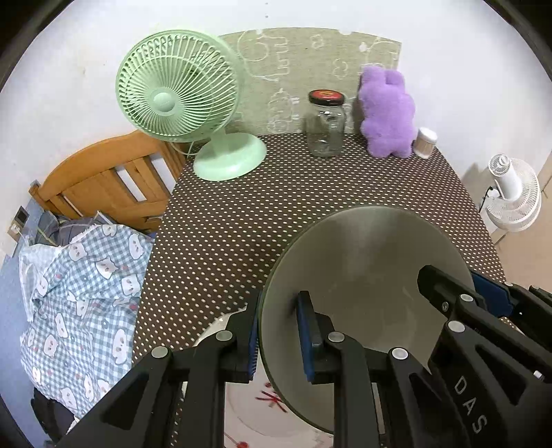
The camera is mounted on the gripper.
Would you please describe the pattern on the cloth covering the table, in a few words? Small light dots on dark brown
How far do you reckon the point at 99,185 is from the dotted table seen at 241,214? The distance is about 24.8 inches.
nearer the camera? the point at 237,298 or the white plate seen at 248,414 The white plate seen at 248,414, it seems.
What's the camera's distance to the dotted table seen at 241,214? Depth: 14.2 inches.
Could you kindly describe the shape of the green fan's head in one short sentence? The green fan's head is round.
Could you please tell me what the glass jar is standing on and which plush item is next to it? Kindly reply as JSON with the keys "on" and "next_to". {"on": "table", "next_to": "purple stuffed toy"}
farther from camera: the point at 130,88 or the point at 99,185? It's the point at 99,185.
